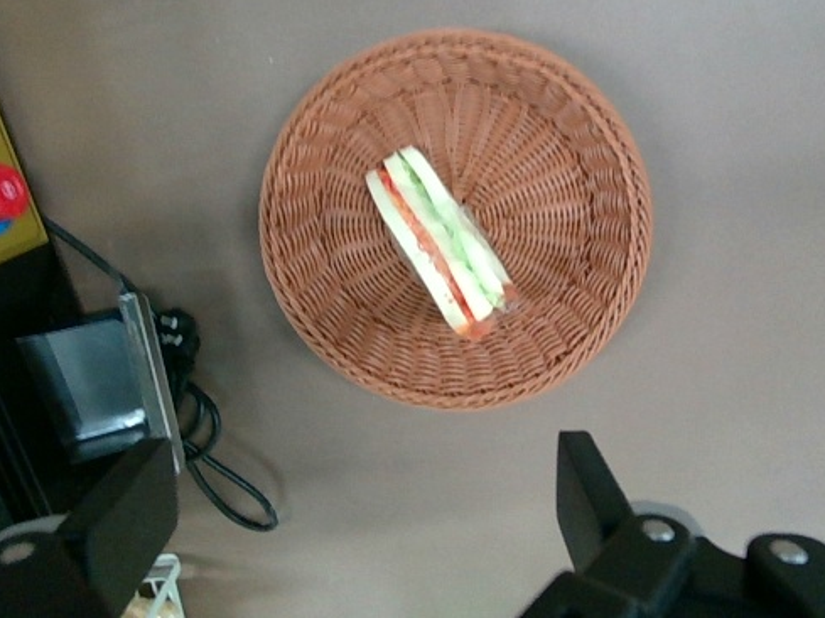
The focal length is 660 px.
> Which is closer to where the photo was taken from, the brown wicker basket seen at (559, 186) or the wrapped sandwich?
the wrapped sandwich
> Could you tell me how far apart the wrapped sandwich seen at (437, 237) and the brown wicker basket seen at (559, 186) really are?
~12.4 centimeters
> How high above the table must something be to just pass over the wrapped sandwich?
~12.5 centimeters
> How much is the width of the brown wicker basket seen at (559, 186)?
~29.0 centimeters
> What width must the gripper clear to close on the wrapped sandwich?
~5.3 centimeters
